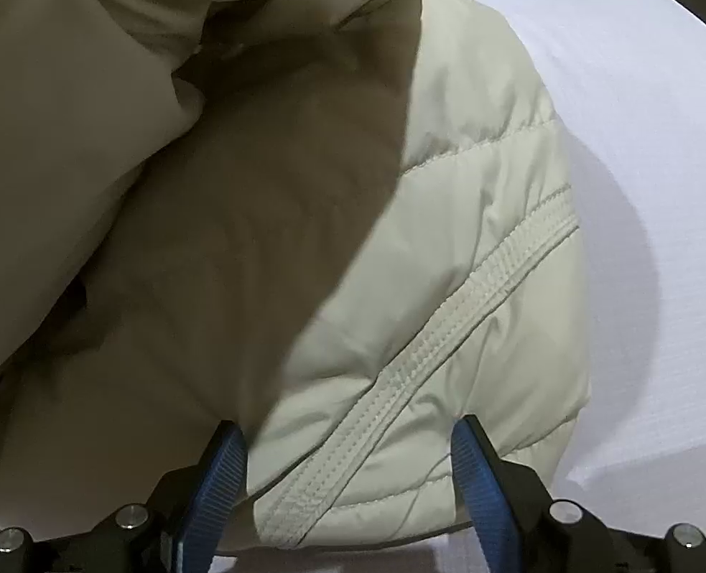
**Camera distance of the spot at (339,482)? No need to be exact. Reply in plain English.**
107 millimetres, roughly.

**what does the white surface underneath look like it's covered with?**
white fabric, maybe a sheet or tablecloth

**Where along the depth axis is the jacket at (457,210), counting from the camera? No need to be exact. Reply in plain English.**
The depth is 116 millimetres.

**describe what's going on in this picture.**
a pale, quilted padded garment is lying on a white surface, with a dark shadow falling over its left side. two gripper fingers with blue ridged pads reach in from the bottom, on either side of a stitched diagonal band.

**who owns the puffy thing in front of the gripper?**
can't tell from the photo who it belongs to.

